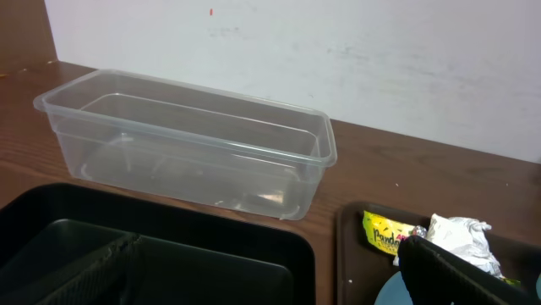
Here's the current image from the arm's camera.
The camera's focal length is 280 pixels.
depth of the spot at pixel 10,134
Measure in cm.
Approx. 37.7 cm.
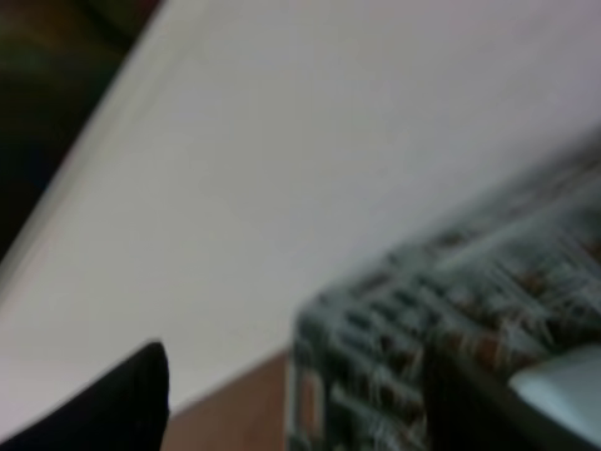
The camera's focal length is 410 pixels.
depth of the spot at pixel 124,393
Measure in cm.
Approx. 6.8 cm.
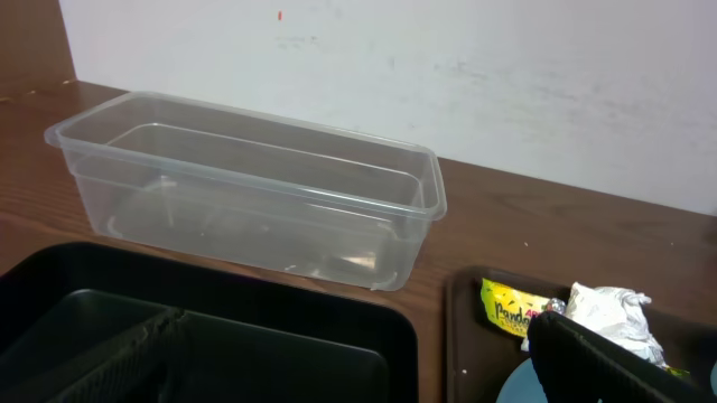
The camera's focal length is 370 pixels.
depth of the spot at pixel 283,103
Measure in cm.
Approx. 59.5 cm.
